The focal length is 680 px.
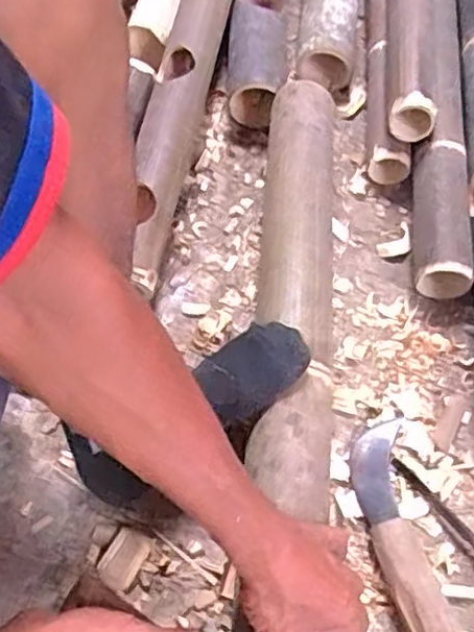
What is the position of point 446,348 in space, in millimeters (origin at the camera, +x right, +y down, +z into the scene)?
(227, 36, 722)

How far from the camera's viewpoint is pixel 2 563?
625mm

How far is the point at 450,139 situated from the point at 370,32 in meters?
0.280

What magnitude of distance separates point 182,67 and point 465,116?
1.163 feet

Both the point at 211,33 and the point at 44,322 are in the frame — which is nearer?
the point at 44,322

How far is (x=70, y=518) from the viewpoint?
2.127ft

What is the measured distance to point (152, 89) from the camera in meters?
0.865

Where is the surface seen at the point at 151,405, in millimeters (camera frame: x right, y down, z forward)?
(-48, 51, 386)

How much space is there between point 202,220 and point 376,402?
30.9cm

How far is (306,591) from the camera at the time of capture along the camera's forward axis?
441 mm

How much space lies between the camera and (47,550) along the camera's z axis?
2.078 feet

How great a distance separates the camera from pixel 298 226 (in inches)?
28.01

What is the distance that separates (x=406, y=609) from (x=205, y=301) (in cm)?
37.8

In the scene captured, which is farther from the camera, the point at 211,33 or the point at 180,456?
the point at 211,33

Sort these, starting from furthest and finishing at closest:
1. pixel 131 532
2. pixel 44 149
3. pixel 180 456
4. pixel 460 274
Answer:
pixel 460 274
pixel 131 532
pixel 180 456
pixel 44 149

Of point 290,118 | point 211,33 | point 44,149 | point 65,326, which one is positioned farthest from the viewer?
point 211,33

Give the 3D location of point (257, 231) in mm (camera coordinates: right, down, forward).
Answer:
(25, -100, 813)

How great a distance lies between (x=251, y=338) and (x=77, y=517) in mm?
238

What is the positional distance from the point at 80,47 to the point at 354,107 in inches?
23.28

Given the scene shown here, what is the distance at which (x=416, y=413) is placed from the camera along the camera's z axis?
68.6 centimetres

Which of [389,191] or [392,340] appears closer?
[392,340]

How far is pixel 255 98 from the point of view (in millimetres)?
861

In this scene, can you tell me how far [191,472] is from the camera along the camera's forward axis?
0.406 metres
